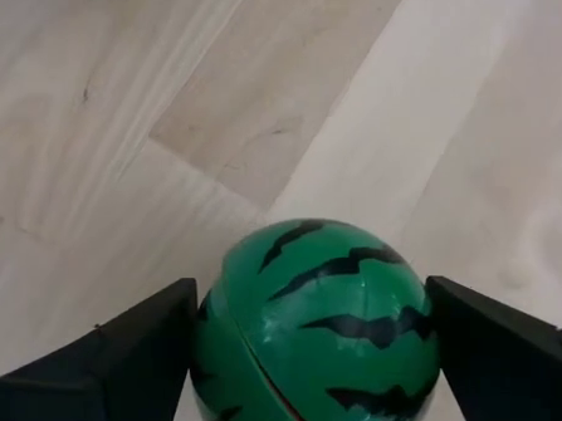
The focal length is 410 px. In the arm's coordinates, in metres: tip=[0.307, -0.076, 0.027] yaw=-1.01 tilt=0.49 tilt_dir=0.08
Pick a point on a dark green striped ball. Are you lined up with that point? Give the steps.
Dark green striped ball: pixel (314, 329)
Going straight down, the gripper lands at: (310, 293)
Offset right in the picture: about -0.010 m
Offset up in the picture: about -0.004 m
Picture right, in the arm's axes = (cos(yaw), sin(yaw)) = (cos(-1.01), sin(-1.01)) = (0.532, -0.847)
Picture up, in the arm's axes = (-sin(yaw), cos(yaw)) = (0.847, 0.532)
Move = offset right * picture right + offset up * picture up = -0.010 * (0.532, -0.847) + (-0.004) * (0.847, 0.532) = (-0.009, 0.006) m
New position = tip + move = (0.307, -0.076) + (-0.009, 0.006) = (0.298, -0.070) m
Length of the move = sqrt((-0.009)^2 + 0.006^2) = 0.011 m
Lined up (within 0.02 m)? 0.011 < 0.02, so yes
